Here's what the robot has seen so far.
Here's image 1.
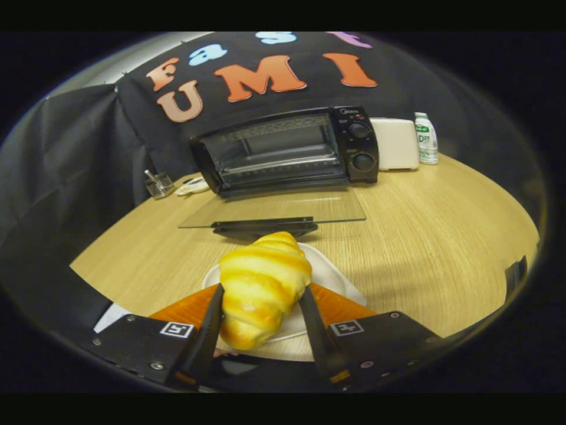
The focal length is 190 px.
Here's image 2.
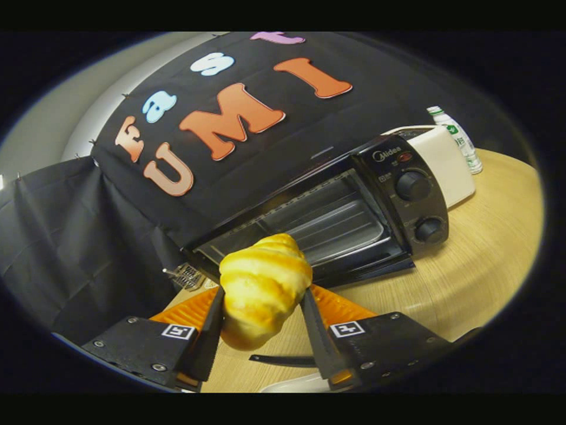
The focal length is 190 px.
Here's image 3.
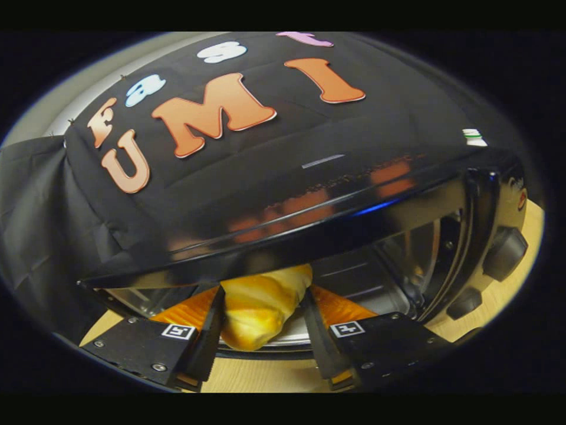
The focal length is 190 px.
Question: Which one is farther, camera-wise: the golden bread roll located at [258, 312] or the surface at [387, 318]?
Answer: golden bread roll located at [258, 312]

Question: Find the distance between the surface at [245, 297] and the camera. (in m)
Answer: 0.105

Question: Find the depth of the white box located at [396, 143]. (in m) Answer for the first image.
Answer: 0.336

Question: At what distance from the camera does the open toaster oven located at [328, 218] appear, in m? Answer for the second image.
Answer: 0.332

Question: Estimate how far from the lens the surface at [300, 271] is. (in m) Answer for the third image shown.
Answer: 0.124

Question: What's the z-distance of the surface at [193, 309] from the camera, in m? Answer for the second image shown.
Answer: 0.088

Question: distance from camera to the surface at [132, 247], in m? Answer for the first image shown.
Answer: 0.348

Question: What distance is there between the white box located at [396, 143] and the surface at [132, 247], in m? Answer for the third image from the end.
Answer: 0.677

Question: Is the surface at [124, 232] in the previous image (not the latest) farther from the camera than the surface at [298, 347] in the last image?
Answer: yep

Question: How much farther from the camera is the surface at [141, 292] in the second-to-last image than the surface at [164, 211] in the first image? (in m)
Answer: 0.252

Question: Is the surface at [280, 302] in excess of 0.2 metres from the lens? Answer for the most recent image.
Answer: nope

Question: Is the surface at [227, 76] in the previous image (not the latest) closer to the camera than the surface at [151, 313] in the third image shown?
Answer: nope

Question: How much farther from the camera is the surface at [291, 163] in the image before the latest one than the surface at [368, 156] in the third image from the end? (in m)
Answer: 0.377

